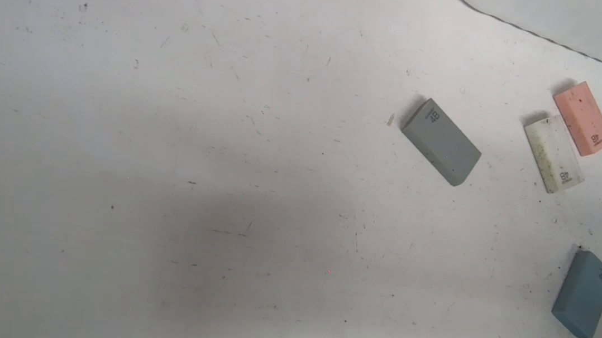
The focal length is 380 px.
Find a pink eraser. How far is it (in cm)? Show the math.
Pixel: (576, 103)
Opposite edges: (569, 89), (598, 150)
Span in the image = √((598 - 569)² + (150 - 89)²) = 68 px
Real span ≈ 4.3 cm
Depth = focal length · real span / span in the image = 380 · 4.3 / 68 = 24.0 cm
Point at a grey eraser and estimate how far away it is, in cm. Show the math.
Pixel: (434, 133)
Opposite edges: (415, 113), (469, 172)
Span in the image = √((469 - 415)² + (172 - 113)²) = 80 px
Real span ≈ 4.5 cm
Depth = focal length · real span / span in the image = 380 · 4.5 / 80 = 21.4 cm
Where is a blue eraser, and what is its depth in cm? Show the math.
Pixel: (587, 286)
Opposite edges: (569, 329), (599, 259)
Span in the image = √((599 - 569)² + (329 - 259)²) = 76 px
Real span ≈ 4.6 cm
Depth = focal length · real span / span in the image = 380 · 4.6 / 76 = 23.0 cm
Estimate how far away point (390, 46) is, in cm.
22.6
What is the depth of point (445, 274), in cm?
21.0
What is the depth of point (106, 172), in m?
0.17
